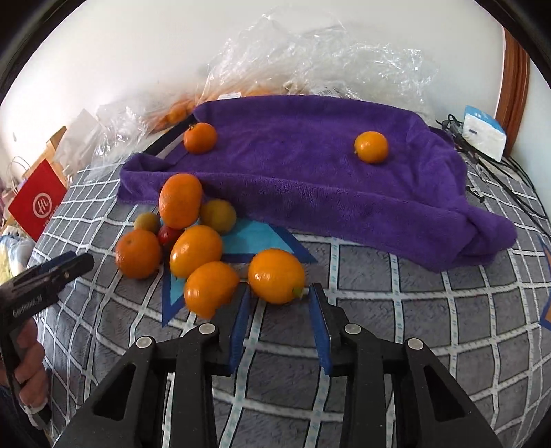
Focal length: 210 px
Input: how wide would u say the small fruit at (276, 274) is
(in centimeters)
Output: approx. 3.1 centimeters
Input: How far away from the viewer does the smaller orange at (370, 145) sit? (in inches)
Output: approx. 6.9 inches
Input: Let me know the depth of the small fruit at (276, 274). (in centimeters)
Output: approx. 10.7 centimeters
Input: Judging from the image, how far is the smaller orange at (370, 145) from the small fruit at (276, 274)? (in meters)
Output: approx. 0.152 meters
